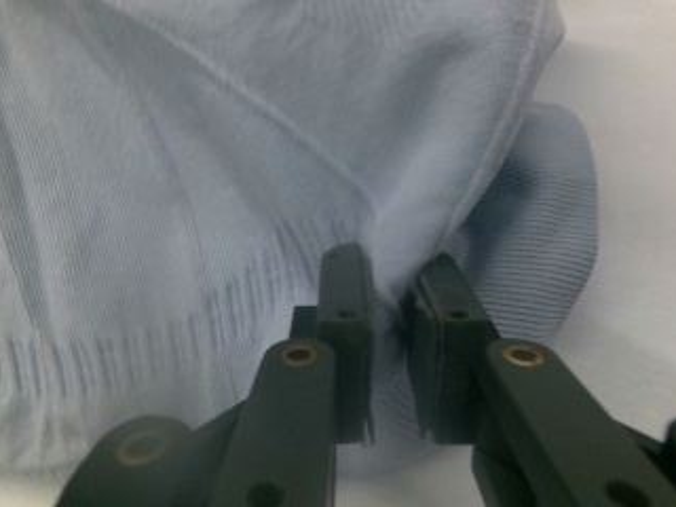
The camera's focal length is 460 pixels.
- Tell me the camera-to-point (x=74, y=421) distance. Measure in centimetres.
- Its depth is about 14.6 cm.
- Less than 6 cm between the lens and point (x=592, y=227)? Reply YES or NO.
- NO
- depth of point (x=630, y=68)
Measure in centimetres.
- Approximately 18.2 cm.
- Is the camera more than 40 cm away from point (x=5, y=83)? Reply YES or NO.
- NO
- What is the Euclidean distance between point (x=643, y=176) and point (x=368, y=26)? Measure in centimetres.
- Around 10.4 cm, point to point.
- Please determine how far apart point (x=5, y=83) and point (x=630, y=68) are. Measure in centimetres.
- Estimated: 24.4 cm.
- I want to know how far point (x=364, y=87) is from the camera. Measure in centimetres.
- 14.1 cm.
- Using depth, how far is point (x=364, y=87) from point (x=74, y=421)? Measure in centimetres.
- They're about 13.9 cm apart.
